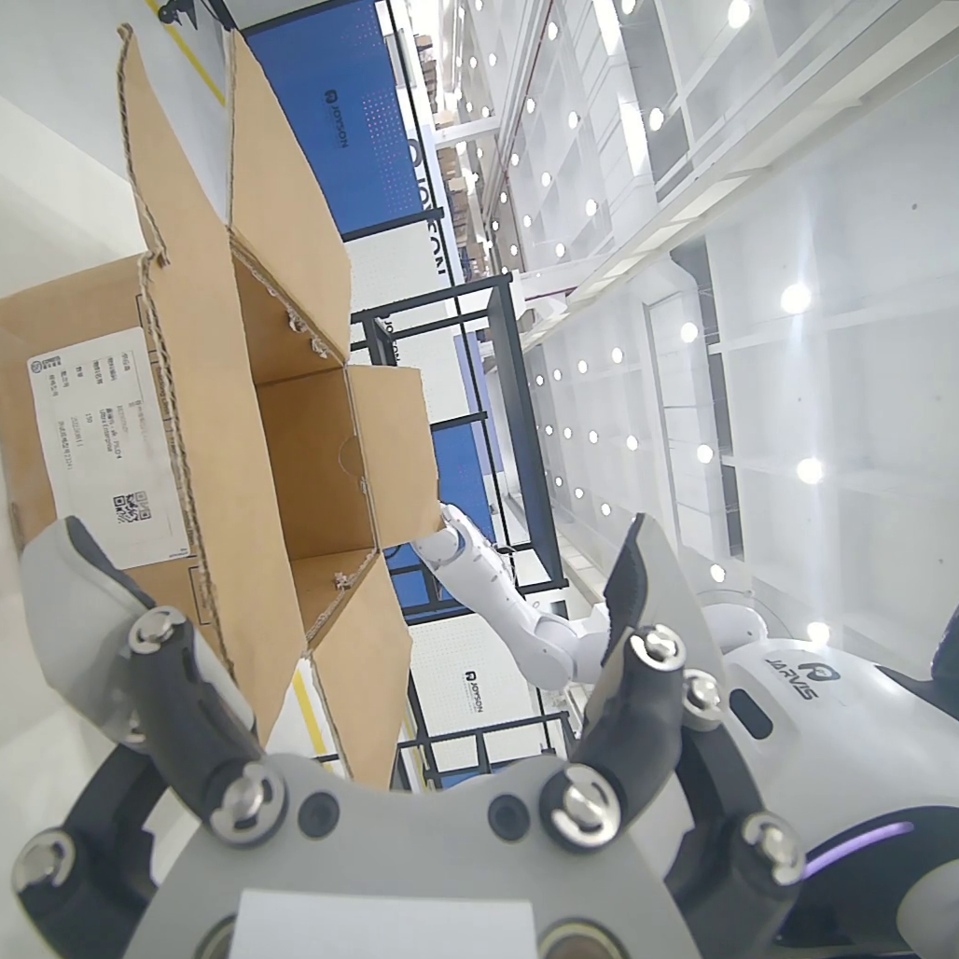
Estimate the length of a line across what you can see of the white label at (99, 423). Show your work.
Real size: about 12.8 cm
Edge pixels: (82, 342), (131, 567)
Size in pixels = sqrt((131 - 82)^2 + (567 - 342)^2) = 230 px
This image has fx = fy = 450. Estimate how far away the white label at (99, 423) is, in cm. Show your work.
Depth = focal length * real size / size in pixels = 450 * 12.8 / 230 = 25.0 cm
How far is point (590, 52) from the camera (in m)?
4.29
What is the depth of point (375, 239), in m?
3.01
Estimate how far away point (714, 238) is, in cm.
443.7
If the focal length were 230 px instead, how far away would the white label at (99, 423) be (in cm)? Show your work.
Depth = focal length * real size / size in pixels = 230 * 12.8 / 230 = 12.8 cm
